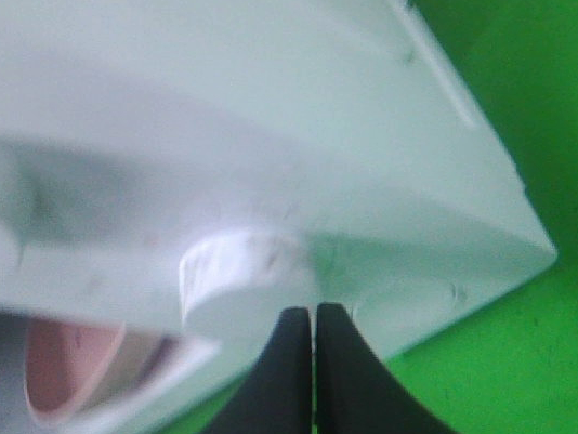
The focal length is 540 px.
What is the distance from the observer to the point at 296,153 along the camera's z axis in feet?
0.375

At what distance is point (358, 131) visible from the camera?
13.2 cm

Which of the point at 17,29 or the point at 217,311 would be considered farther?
the point at 217,311

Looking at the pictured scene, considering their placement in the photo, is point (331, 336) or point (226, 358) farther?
point (226, 358)

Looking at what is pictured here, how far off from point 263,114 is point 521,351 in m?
0.136

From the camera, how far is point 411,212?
0.447 feet

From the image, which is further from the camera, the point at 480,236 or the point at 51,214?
the point at 480,236

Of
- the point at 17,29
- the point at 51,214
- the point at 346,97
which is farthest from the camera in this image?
the point at 346,97

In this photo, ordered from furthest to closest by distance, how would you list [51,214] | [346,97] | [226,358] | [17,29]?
1. [226,358]
2. [346,97]
3. [51,214]
4. [17,29]

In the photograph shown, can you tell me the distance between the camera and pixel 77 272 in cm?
13.1

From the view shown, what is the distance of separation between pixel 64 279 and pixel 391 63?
12.1 cm

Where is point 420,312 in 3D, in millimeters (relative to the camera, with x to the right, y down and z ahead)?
(42, 31, 175)

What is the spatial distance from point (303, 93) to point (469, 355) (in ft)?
0.430

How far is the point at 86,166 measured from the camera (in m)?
0.107

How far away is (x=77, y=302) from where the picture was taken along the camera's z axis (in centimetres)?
14.1

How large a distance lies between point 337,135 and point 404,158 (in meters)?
0.024

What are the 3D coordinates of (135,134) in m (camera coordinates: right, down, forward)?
(-0.029, -0.016, 0.103)

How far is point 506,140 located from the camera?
218mm

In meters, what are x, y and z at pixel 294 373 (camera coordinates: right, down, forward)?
(0.001, 0.025, 0.089)

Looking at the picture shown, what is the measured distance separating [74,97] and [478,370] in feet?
0.557

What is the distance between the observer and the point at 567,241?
18.8cm

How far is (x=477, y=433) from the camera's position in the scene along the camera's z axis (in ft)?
0.641

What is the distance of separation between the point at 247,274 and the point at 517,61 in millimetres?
164
